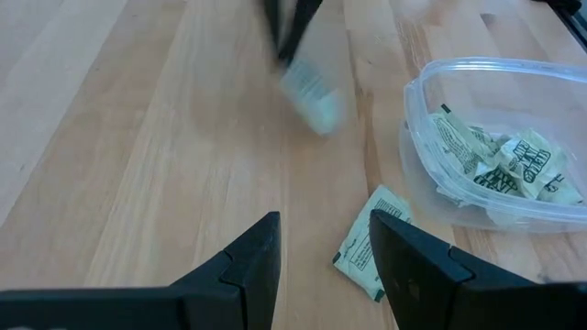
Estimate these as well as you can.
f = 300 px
Estimate how far from the lens the surface at (76, 130) is. Give it in m. Leave out the unit.
0.180
Estimate how far from the lens the surface at (165, 156) is. Give it in m. Leave out the unit.
0.176
Estimate how far from the lens the surface at (78, 70) is. Give it in m. Leave out the unit.
0.206
